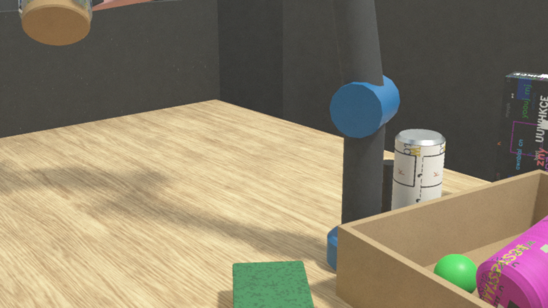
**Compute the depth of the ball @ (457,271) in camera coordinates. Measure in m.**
0.613 m

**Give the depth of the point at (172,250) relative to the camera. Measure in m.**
0.742 m

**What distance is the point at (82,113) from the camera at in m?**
1.264 m

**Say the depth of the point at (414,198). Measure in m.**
0.703 m

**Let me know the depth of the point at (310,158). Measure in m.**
1.057 m

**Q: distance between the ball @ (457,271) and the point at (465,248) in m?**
0.119 m

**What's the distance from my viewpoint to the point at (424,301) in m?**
0.537 m

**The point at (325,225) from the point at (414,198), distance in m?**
0.141 m

